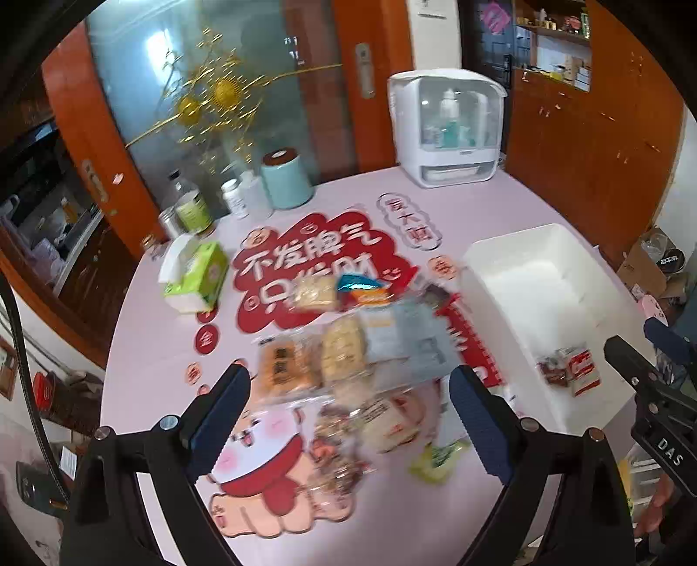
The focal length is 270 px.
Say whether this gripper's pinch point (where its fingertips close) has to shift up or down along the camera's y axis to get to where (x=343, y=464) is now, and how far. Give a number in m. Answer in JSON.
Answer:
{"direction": "down", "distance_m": 0.156}

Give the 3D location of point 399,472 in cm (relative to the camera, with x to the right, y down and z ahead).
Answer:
(6.3, 21.1, 26.5)

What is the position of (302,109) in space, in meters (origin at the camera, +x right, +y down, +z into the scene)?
(-0.114, -0.483, 0.571)

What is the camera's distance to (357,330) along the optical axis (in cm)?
34.1

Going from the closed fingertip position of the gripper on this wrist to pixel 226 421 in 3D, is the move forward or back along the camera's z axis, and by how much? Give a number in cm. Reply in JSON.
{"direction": "back", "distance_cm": 4.7}

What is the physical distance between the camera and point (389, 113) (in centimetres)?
60.1

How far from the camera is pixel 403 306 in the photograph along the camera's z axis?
38.2cm

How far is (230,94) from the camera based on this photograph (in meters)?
0.463

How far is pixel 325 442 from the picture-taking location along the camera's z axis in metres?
0.301

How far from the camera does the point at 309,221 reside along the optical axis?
23.20 inches

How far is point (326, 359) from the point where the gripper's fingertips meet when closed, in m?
0.214

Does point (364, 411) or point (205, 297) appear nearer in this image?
point (364, 411)

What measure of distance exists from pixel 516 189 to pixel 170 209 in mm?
923

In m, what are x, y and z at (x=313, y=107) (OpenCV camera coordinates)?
(-0.085, -0.491, 0.571)

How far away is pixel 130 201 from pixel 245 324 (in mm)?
550

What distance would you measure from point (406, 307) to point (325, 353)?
0.438 ft

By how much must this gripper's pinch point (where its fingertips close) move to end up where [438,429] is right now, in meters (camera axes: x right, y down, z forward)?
(0.101, 0.114, 0.127)

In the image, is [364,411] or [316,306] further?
[316,306]

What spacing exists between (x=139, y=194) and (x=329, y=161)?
0.561 m

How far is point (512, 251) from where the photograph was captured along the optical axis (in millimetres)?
389

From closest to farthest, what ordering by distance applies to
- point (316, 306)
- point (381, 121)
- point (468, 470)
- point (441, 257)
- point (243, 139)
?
point (468, 470)
point (316, 306)
point (441, 257)
point (243, 139)
point (381, 121)

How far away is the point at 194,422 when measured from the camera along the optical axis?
68 millimetres

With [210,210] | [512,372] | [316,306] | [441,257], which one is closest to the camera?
[512,372]

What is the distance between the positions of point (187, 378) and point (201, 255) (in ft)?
0.770

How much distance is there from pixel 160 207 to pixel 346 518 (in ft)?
2.724

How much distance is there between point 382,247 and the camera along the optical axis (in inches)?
19.79

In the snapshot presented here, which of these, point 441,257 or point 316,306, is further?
point 441,257
